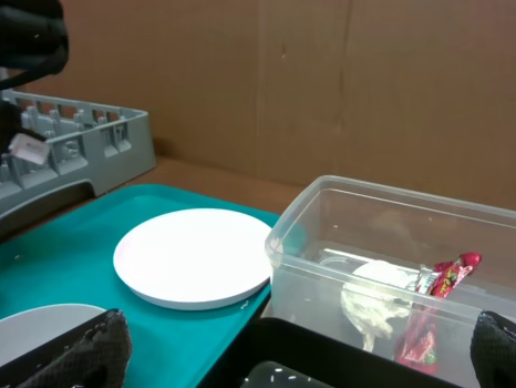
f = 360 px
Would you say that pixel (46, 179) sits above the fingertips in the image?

Yes

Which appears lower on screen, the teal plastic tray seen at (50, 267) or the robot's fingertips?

The robot's fingertips

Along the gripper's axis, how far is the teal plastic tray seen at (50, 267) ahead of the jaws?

Around 0.249 metres

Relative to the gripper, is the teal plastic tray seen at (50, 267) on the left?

Yes

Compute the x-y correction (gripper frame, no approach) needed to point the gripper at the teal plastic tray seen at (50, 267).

Left 0.274 metres, down 0.160 metres

